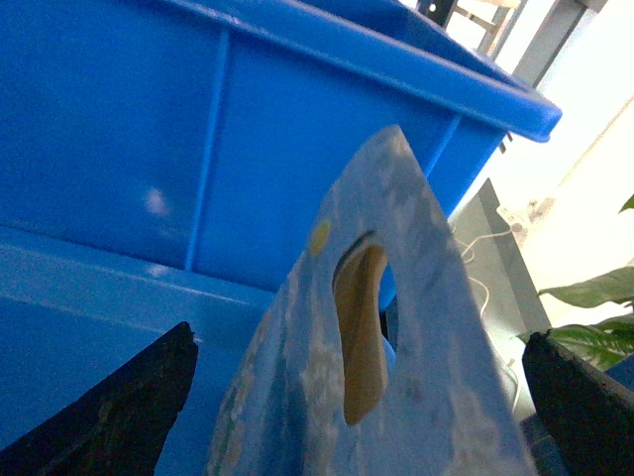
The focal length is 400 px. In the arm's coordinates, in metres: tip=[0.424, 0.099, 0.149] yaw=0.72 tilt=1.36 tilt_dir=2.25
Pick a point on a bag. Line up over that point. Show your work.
Bag: pixel (315, 406)
Spot straight below the gripper: (362, 336)
Gap right in the picture ≈ -0.008 m
Gap up in the picture ≈ -0.012 m
Picture right, in the arm's axes = (cos(yaw), sin(yaw)) = (cos(0.72), sin(0.72)) = (0.752, 0.659)
Picture up, in the arm's axes = (-sin(yaw), cos(yaw)) = (-0.659, 0.752)
Move = gap right × picture right + gap up × picture up = -0.008 × (0.752, 0.659) + (-0.012) × (-0.659, 0.752) = (0.002, -0.014) m
Goal = tip + move = (0.424, 0.099) + (0.002, -0.014) = (0.426, 0.085) m
Length of the move = √(0.002² + (-0.014)²) = 0.014 m
Lined up already (within 0.02 m)? 0.014 < 0.02, so yes
